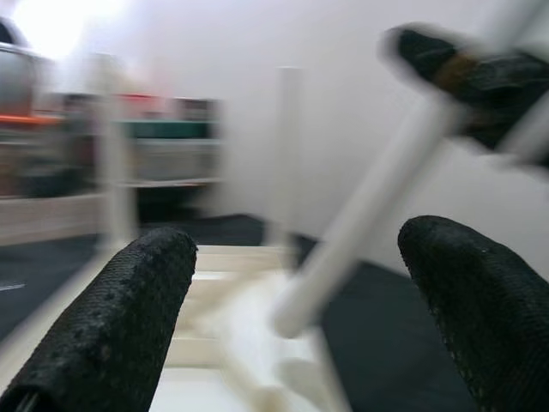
Query: does the camera sit more than 0.05 metres from the surface at (155, 379)
(yes/no)
Result: Yes.
Query: Is the surface at (439, 312) set back farther from the camera than the surface at (342, 128)? (yes/no)
Result: No.
Query: I'd like the distance from the camera to the surface at (476, 364). (Unit: m)
Result: Approx. 0.068 metres.
Query: In this image, is the surface at (519, 311) over 0.03 metres away from the camera? (yes/no)
Result: Yes.
Query: how far away is the surface at (519, 311) from the surface at (342, 128)
(Unit: m)
Result: Approx. 0.764 metres.
Query: Where along the depth axis is the surface at (474, 304), counting from the camera in m?
Result: Approx. 0.069 metres.
